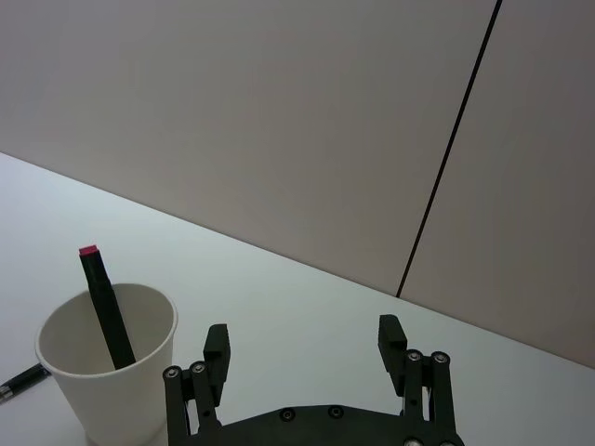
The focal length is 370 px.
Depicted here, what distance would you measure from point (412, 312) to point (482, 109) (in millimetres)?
259

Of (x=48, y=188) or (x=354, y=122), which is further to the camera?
(x=48, y=188)

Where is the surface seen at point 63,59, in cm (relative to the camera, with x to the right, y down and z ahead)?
(-34.7, -24.6, 54.4)

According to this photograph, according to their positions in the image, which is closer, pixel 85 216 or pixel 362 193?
pixel 362 193

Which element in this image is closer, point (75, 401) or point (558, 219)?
point (75, 401)

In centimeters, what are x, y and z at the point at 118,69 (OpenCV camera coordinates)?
(-25.1, -21.9, 51.5)

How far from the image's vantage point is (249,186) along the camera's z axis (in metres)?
0.52

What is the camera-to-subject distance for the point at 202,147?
519mm

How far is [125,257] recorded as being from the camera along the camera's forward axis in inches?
19.75

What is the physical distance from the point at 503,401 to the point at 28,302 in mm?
538

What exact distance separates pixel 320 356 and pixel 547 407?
245mm

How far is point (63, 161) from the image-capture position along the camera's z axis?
2.137 ft

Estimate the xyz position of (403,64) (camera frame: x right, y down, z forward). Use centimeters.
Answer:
(10.9, -16.1, 36.9)

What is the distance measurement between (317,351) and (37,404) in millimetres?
271

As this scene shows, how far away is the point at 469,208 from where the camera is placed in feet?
1.32

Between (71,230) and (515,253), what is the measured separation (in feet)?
1.93

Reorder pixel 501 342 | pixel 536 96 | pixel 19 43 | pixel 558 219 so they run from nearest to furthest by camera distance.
pixel 536 96, pixel 558 219, pixel 501 342, pixel 19 43

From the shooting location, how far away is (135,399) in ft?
0.82

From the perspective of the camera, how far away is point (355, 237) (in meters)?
0.48

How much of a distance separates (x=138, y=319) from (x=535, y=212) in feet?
1.29

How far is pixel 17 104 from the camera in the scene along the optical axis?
24.93 inches

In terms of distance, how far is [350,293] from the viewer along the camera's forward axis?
496mm

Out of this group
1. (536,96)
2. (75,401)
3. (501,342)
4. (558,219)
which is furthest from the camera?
(501,342)
